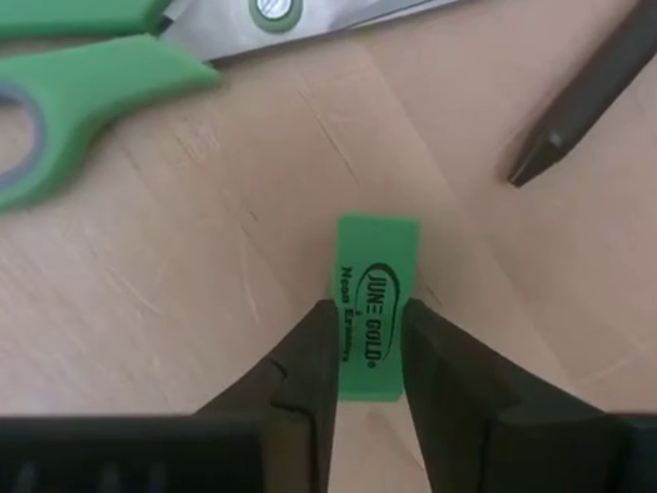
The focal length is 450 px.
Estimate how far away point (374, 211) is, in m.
0.106
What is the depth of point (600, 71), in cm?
9.3
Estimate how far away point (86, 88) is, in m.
0.090
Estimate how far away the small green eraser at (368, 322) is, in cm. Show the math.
Real span: about 4.4 cm
Edges: (360, 401), (380, 217)
Apparent span = sqrt((380 - 360)^2 + (401 - 217)^2) = 185 px
Distance = focal length * real span / apparent span = 450 * 4.4 / 185 = 10.7 cm
